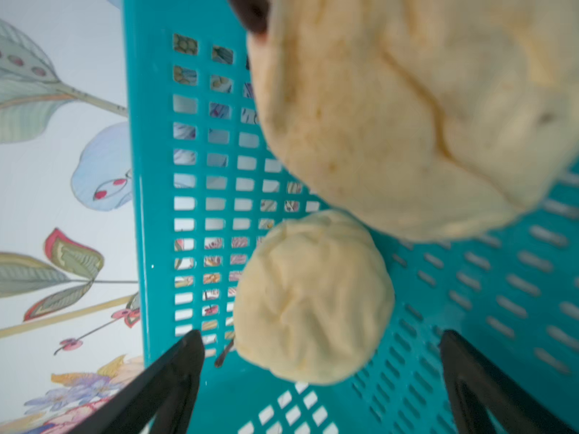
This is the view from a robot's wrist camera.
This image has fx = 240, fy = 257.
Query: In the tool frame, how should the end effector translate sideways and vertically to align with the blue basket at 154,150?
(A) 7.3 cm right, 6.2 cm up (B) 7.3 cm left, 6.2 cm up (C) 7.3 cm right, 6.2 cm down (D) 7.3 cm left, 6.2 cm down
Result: (B)
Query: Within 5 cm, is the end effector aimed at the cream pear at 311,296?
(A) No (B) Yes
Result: (B)
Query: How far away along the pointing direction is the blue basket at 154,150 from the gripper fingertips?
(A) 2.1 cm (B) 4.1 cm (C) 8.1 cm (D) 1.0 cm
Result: (B)
